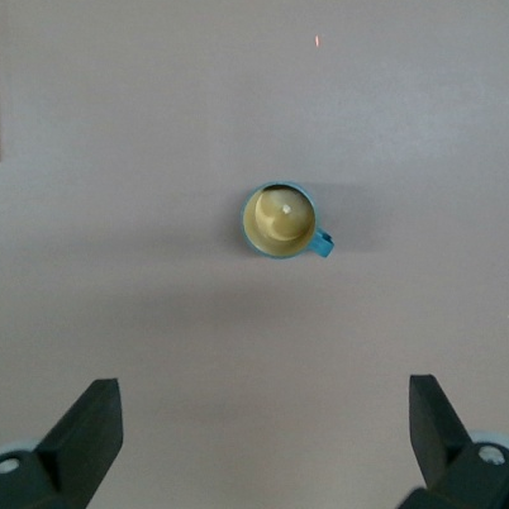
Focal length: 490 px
1. distance from fingertips to the upright cup at (281, 220)?
roughly 436 mm
